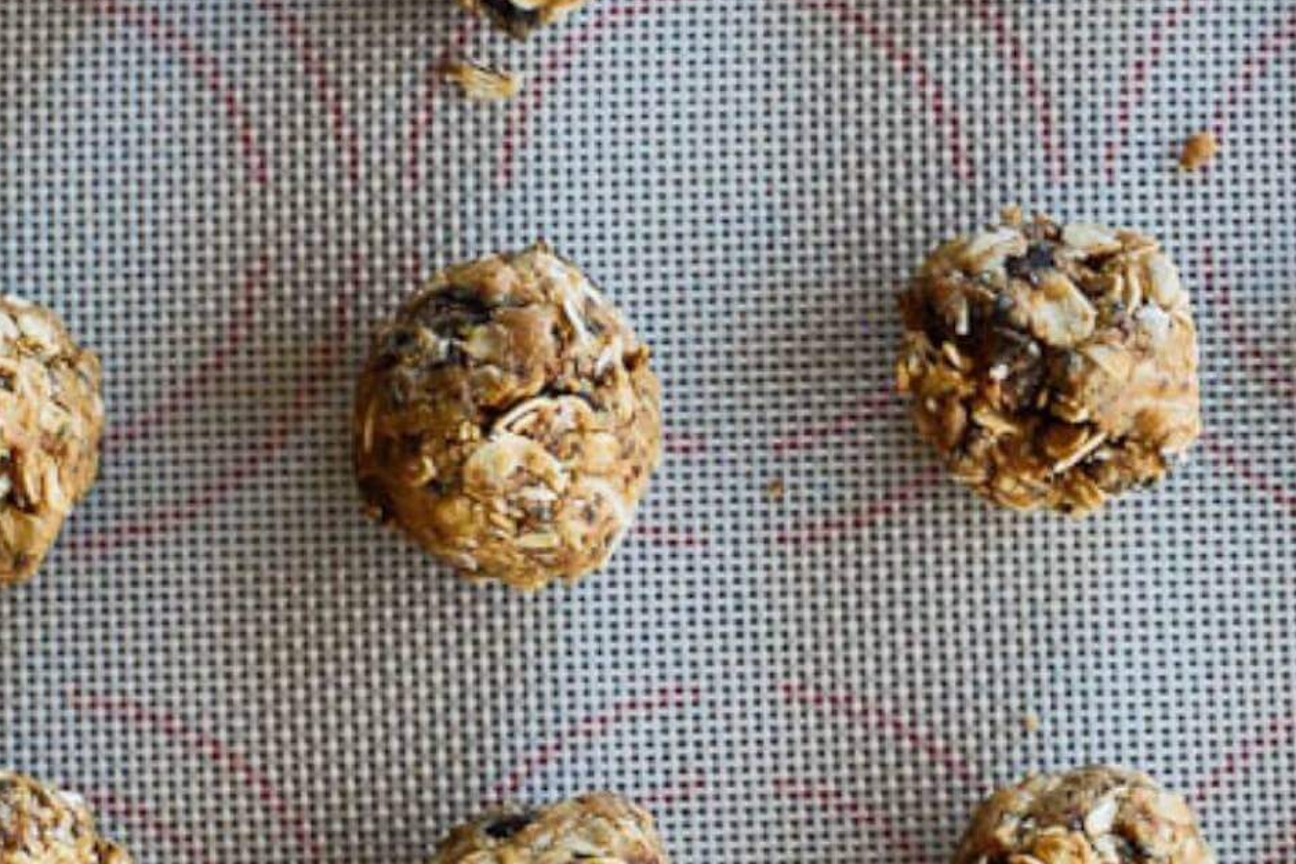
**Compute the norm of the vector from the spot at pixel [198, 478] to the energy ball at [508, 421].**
0.042 m.

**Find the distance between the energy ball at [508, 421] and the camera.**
0.478 m.

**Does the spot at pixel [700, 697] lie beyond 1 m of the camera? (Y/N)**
N.

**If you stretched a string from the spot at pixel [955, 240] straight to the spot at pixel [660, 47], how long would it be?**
0.040 m.

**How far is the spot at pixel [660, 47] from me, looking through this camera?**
0.501 m.

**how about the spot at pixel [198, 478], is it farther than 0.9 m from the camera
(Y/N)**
N.

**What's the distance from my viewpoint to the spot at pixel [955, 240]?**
0.495 m.

